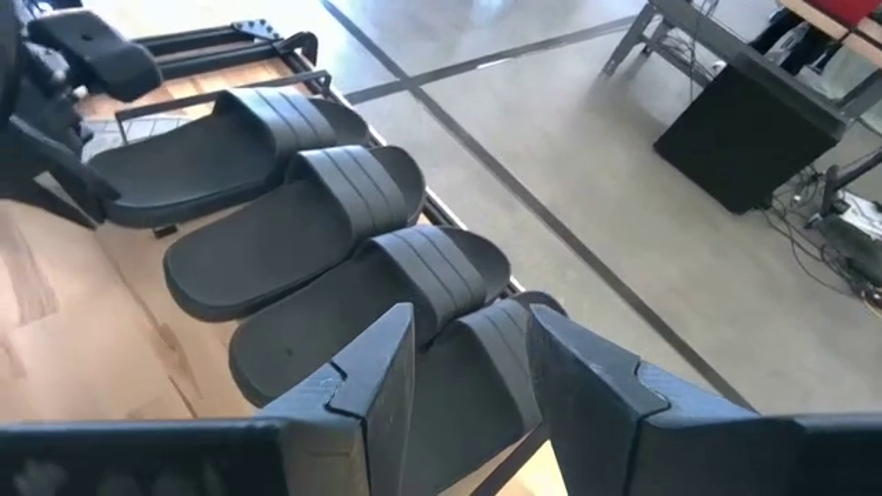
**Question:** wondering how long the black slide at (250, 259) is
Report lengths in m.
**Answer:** 0.241

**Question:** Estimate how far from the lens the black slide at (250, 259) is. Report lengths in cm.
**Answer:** 33.3

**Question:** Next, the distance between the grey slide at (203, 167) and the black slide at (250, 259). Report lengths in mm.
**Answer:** 102

